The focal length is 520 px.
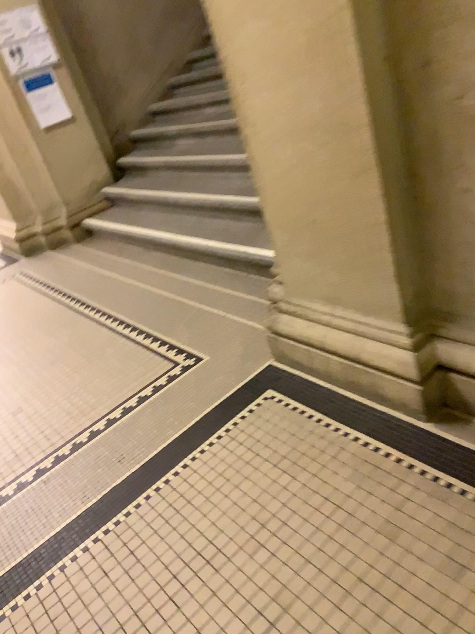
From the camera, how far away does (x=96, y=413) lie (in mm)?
2213

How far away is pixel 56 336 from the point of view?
9.82ft

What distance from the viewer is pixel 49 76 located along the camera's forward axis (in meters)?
4.28

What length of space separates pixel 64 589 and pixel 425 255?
1.42 meters

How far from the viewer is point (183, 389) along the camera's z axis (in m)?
2.18

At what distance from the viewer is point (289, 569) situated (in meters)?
1.34

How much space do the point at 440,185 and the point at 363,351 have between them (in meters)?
0.60

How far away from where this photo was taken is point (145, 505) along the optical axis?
1.68 metres

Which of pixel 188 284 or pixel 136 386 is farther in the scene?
pixel 188 284

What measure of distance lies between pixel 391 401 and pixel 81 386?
142cm

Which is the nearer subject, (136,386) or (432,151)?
(432,151)

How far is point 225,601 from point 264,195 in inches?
49.2

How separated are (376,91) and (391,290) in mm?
575

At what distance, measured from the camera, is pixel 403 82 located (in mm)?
1332

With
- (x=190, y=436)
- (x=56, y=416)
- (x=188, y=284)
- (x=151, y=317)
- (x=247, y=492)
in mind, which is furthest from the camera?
(x=188, y=284)

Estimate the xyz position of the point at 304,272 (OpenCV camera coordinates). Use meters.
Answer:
(0.25, -0.14, 1.89)

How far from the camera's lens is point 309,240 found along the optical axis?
1780 mm

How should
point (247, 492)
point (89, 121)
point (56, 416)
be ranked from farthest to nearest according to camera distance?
1. point (89, 121)
2. point (56, 416)
3. point (247, 492)

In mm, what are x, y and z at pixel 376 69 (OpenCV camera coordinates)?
(342, -589, 1281)

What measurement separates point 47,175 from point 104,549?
372 cm

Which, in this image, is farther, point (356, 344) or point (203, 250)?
point (203, 250)

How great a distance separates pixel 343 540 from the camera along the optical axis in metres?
1.37

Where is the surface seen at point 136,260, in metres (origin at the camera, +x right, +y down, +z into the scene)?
(-0.71, -0.36, 3.72)
